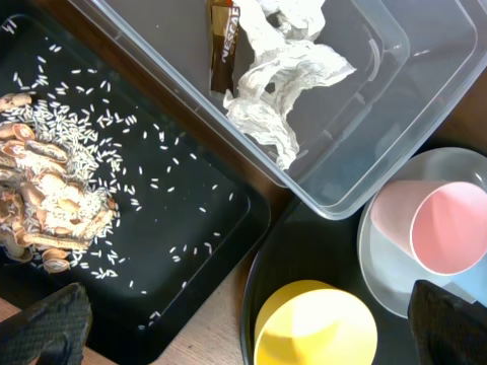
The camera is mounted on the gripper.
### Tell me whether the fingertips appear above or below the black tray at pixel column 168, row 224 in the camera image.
Below.

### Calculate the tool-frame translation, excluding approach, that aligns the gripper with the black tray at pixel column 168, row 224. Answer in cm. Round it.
8 centimetres left; 9 centimetres down.

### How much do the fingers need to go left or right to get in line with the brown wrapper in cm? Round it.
2 centimetres left.

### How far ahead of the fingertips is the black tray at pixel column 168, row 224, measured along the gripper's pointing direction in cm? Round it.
18 centimetres.

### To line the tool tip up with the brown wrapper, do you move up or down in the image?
Up.

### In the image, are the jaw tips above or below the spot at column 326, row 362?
Above.

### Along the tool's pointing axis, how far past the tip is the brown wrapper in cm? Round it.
20 centimetres.

